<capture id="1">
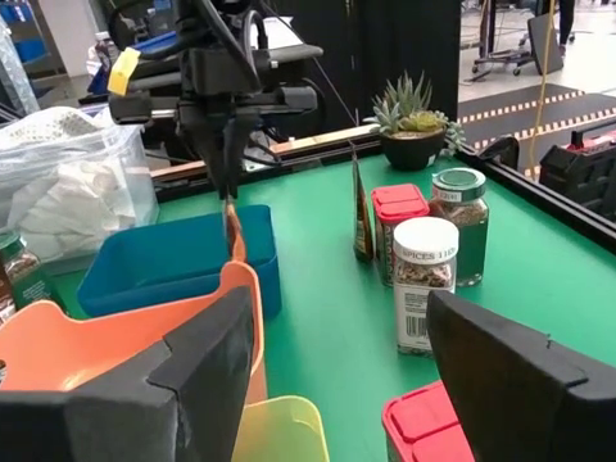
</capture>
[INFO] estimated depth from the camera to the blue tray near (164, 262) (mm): 485
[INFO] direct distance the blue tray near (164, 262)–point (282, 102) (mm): 234
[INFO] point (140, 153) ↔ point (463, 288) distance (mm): 460
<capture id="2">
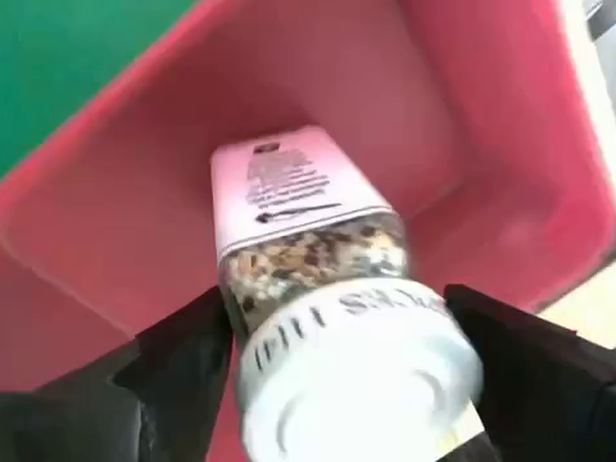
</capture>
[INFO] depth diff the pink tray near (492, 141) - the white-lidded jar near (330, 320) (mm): 87
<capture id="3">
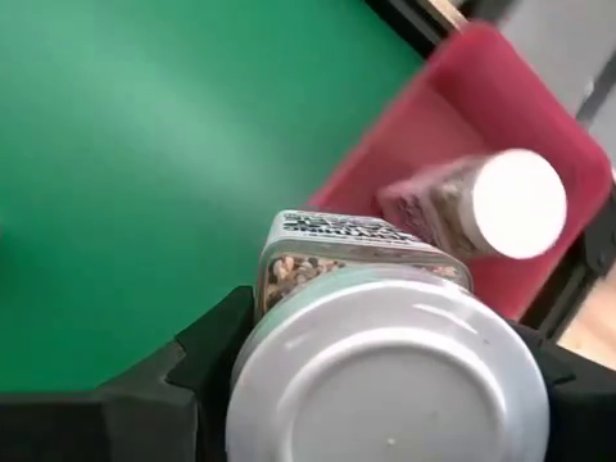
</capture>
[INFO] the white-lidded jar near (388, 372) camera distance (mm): 49
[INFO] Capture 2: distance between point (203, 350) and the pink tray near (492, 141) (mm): 130
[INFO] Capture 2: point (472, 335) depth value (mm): 95
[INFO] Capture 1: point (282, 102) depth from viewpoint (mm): 389
